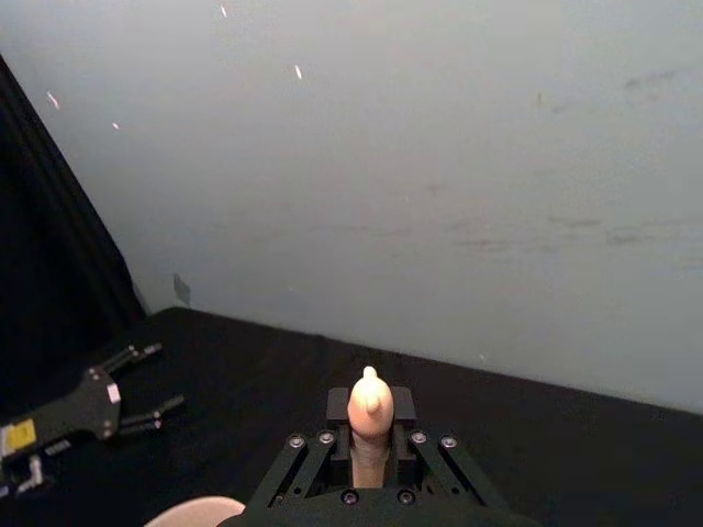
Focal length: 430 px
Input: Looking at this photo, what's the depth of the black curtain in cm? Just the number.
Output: 92.2
